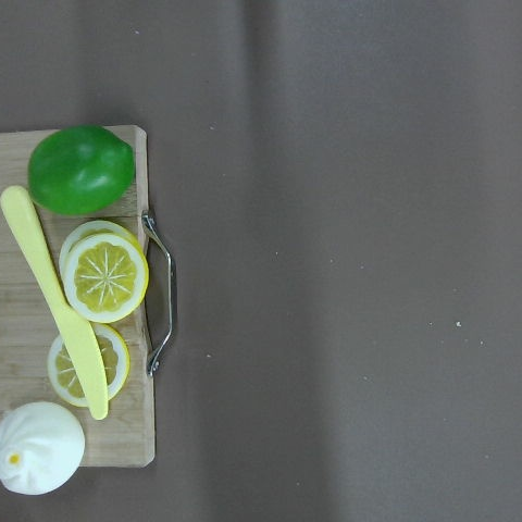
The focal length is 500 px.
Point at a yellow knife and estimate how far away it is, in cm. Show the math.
Location: (78, 337)
Endpoints: (10, 186), (107, 407)
Size in pixels = √((107 − 10)² + (407 − 186)²) = 241 px
Real size ≈ 16.9 cm
Depth = focal length × real size / size in pixels = 500 × 16.9 / 241 = 35.1 cm
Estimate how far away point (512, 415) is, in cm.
34.2
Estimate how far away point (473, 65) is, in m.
0.349
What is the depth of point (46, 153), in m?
0.309
